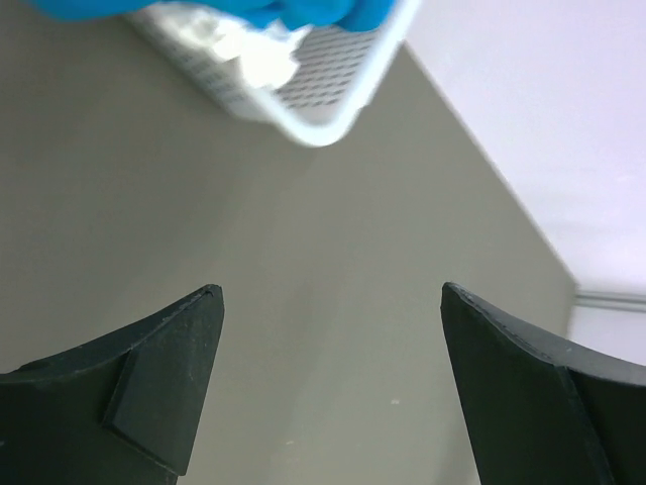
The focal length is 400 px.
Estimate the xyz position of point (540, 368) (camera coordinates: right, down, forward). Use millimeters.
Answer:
(42, 25, 77)

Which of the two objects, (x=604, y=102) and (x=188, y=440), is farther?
(x=604, y=102)

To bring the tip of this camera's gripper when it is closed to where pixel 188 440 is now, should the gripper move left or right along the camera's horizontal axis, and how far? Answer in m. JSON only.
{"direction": "left", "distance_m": 0.042}

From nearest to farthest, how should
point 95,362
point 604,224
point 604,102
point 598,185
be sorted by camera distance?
point 95,362 → point 604,102 → point 598,185 → point 604,224

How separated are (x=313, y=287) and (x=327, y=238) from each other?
5.2cm

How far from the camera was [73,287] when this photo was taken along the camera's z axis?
0.874ft

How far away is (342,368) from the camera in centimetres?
42.5

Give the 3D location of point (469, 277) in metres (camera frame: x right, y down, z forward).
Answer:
(0.212, 0.051, 0.589)

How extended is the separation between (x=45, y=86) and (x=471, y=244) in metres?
0.535

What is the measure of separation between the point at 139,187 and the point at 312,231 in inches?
6.54

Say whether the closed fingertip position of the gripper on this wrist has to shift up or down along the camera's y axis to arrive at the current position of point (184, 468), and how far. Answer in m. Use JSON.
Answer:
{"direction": "down", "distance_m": 0.046}

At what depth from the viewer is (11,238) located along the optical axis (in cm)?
24.5

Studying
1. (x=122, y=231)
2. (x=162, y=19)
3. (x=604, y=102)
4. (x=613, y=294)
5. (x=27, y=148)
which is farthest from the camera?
(x=613, y=294)

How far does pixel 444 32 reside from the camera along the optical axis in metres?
0.461

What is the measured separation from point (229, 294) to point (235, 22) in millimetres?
216

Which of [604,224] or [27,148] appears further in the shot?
[604,224]

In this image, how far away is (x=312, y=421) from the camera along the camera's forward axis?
0.398 m

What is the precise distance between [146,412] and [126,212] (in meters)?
0.233

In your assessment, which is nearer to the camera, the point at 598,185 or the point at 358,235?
the point at 358,235

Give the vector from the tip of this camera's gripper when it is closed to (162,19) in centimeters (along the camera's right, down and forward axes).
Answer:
(-8.4, -13.0, 4.5)

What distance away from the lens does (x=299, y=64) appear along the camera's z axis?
35.0 cm

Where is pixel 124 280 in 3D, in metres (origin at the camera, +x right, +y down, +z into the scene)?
(-0.149, 0.027, 0.287)

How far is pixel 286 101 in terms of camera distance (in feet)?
1.073

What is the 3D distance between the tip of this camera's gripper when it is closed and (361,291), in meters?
0.299

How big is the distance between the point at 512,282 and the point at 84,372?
2.337ft

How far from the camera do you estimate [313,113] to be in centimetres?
29.6

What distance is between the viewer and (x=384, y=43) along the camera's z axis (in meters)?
0.311
